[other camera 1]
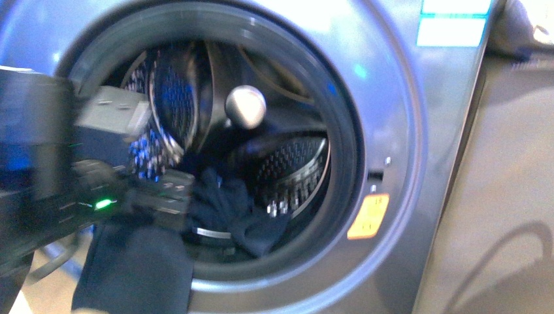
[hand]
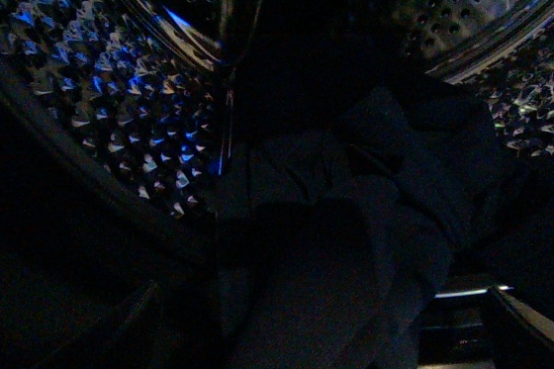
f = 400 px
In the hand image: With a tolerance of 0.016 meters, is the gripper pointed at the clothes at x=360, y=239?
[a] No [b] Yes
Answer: [a] No
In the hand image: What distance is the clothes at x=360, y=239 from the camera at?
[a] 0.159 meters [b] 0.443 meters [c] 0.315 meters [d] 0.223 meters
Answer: [a] 0.159 meters
